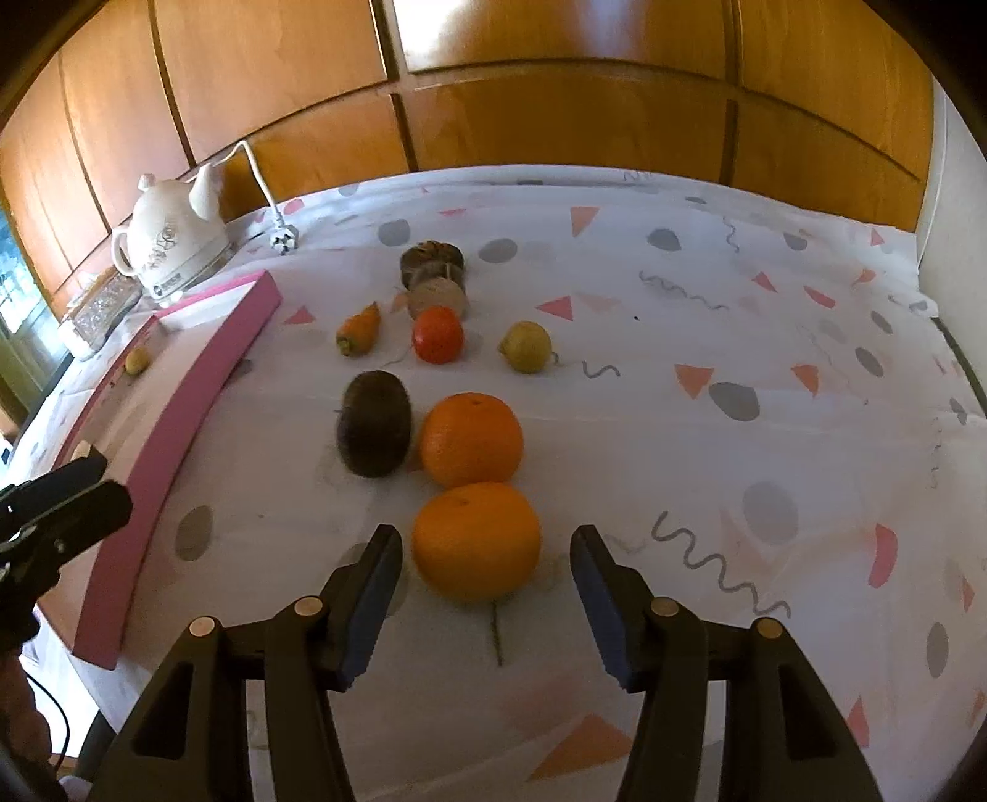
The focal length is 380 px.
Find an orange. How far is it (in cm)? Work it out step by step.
Pixel: (478, 535)
Opposite edges: (415, 563), (538, 522)
Span in the image = sqrt((538 - 415)^2 + (563 - 522)^2) = 130 px
Physical span: about 3.9 cm
Depth = focal length * physical span / span in the image = 380 * 3.9 / 130 = 11.4 cm
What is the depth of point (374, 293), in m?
0.25
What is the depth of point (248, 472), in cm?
16.3
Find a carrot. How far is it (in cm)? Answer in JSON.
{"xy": [358, 335], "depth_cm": 20.2}
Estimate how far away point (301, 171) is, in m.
0.39
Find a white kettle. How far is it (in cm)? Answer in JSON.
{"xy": [186, 232], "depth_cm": 32.0}
